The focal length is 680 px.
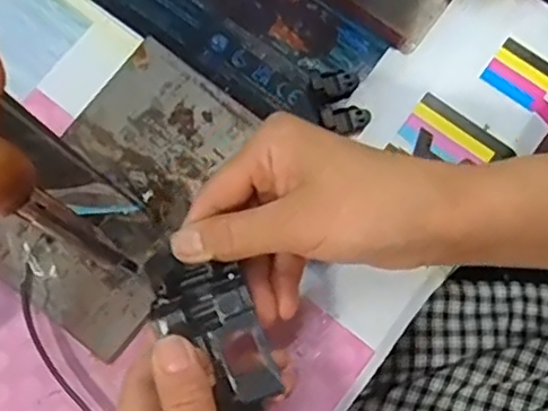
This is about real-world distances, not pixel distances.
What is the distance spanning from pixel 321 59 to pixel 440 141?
81mm

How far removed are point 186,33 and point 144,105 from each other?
0.052 m

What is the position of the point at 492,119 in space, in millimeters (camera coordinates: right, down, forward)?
(122, -48, 374)

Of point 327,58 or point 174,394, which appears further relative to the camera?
point 327,58

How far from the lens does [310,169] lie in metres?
0.289

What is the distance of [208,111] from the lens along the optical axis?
373 mm

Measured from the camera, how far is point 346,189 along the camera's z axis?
0.283 meters

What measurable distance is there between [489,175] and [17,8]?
0.280 metres

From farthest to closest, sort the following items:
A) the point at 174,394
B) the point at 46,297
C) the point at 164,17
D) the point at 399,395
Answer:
the point at 399,395 → the point at 164,17 → the point at 46,297 → the point at 174,394

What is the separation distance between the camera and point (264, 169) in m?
0.297

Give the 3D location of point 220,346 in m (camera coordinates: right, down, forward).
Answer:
(-0.023, 0.062, 0.297)

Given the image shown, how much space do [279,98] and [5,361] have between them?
0.660 feet

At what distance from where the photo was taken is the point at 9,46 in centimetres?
39.7

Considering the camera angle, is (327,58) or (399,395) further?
(399,395)

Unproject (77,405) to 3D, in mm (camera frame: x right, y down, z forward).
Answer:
(-100, 102, 349)

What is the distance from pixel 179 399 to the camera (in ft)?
0.916

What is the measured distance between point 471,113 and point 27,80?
248 mm

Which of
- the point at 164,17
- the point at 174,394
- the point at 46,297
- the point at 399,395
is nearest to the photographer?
the point at 174,394

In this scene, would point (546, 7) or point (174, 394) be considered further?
point (546, 7)

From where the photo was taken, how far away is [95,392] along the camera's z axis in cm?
35.3

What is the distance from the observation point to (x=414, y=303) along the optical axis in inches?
14.28

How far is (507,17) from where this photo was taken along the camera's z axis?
38.5 cm
